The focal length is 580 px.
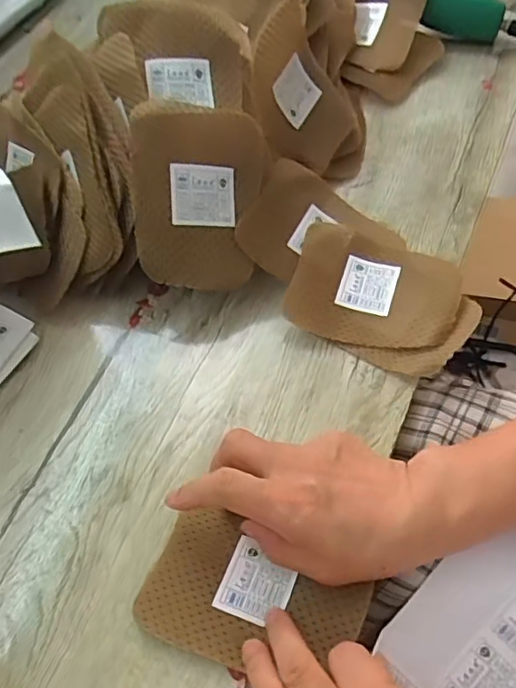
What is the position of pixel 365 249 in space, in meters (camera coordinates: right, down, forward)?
(0.085, -0.071, 0.456)

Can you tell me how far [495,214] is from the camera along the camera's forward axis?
98.5 centimetres

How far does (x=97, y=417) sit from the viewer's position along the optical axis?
0.407 metres

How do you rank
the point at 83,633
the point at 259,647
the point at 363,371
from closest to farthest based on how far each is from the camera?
the point at 259,647
the point at 83,633
the point at 363,371

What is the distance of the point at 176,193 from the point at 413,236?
0.637 feet

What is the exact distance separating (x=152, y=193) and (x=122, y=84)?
8.1cm

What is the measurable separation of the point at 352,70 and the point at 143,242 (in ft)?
1.055

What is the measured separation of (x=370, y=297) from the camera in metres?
0.436

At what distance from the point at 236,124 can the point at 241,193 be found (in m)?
0.047

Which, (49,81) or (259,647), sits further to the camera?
(49,81)

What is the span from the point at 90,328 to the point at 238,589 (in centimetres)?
23.2

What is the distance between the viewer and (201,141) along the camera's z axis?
16.73 inches

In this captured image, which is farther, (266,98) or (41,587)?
(266,98)

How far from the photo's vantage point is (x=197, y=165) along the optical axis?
1.389ft

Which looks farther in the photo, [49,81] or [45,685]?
[49,81]

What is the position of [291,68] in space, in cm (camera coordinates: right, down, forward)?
(2.9, -22.5, 50.6)

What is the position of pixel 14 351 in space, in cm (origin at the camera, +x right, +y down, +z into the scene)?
(-18.0, 0.7, 43.7)

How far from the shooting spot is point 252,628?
0.309 m

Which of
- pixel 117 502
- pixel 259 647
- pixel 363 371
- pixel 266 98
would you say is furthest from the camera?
pixel 266 98

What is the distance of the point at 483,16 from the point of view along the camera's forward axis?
1.986ft

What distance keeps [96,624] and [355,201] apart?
38.5 cm

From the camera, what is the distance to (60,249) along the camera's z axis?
45.2 centimetres

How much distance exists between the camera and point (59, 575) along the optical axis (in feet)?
1.132
